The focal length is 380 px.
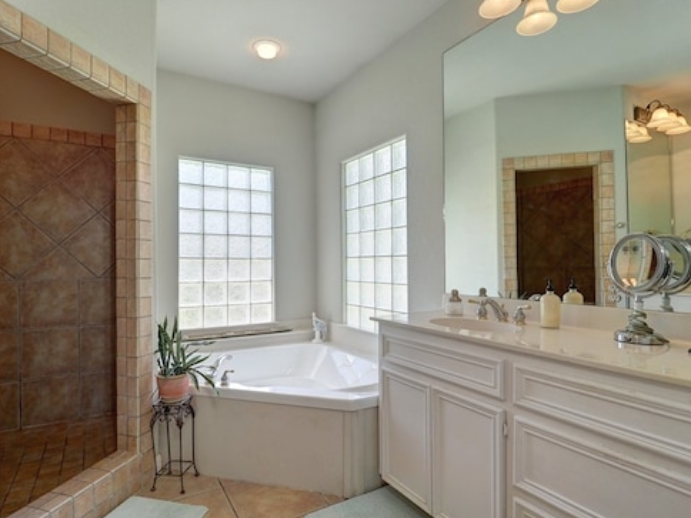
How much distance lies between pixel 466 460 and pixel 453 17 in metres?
2.33

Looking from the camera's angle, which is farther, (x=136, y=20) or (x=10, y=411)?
(x=10, y=411)

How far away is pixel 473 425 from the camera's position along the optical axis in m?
1.55

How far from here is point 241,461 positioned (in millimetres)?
2147

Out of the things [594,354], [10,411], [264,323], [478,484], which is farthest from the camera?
[264,323]

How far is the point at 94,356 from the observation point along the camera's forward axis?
8.89 feet

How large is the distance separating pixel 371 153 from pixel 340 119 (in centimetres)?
53

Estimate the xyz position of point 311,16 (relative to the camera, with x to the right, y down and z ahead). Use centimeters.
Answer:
(-22, -151, 241)

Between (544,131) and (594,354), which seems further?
(544,131)

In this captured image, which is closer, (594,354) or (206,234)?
(594,354)

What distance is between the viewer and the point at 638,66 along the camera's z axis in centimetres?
162

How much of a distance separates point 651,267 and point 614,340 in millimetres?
300

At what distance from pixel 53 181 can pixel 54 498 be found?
6.82ft

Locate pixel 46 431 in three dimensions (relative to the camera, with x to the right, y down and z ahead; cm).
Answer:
(-206, 118, 245)

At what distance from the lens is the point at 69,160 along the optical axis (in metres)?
2.65

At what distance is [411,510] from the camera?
1.94 m

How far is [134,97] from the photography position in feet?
6.63

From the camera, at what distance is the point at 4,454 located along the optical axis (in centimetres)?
212

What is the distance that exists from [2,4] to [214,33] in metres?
1.36

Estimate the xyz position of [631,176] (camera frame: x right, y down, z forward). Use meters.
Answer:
(1.14, -0.33, 1.65)

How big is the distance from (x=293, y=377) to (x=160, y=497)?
1370 mm

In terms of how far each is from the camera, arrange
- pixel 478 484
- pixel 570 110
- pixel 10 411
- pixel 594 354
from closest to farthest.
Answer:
pixel 594 354 → pixel 478 484 → pixel 570 110 → pixel 10 411

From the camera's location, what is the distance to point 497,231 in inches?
83.3
